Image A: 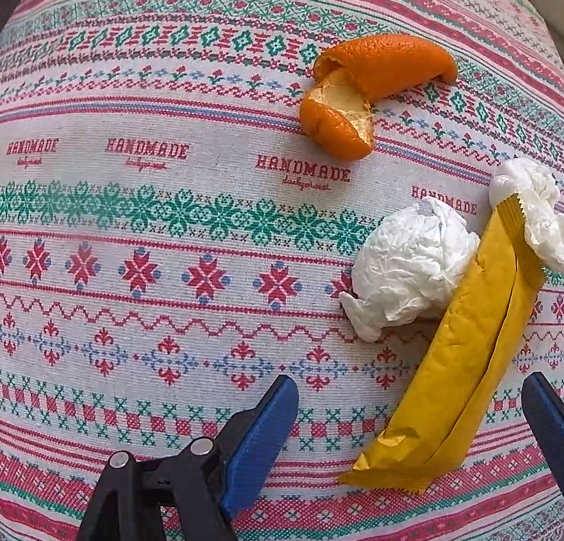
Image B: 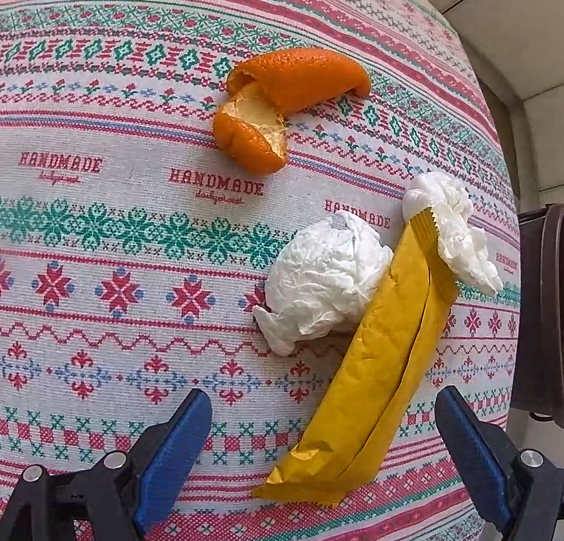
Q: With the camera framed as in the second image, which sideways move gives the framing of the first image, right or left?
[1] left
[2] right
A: [1]
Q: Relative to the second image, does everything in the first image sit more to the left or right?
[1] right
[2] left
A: [1]
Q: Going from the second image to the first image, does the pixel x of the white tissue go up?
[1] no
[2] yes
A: [2]
